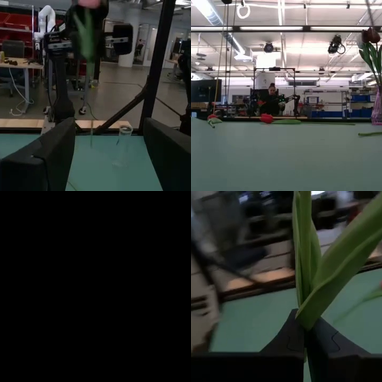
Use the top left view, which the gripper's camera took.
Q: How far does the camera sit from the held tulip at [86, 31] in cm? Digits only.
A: 34
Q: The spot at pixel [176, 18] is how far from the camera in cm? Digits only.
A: 514
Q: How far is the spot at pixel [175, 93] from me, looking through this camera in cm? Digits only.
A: 474
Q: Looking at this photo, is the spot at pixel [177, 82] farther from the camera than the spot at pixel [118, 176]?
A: Yes.
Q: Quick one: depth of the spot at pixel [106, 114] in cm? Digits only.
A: 306
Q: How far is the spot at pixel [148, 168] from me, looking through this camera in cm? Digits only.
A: 60
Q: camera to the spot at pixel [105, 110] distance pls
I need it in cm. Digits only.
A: 321
